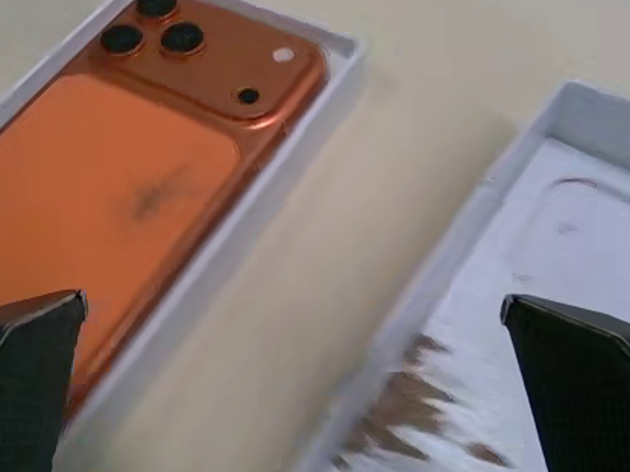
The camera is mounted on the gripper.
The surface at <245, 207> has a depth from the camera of 15.9 cm.
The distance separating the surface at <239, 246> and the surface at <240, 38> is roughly 7.1 cm.
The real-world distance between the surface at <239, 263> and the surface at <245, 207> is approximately 1.6 cm.
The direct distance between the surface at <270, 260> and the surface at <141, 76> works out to 7.1 cm.
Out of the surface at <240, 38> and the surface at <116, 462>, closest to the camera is the surface at <116, 462>.
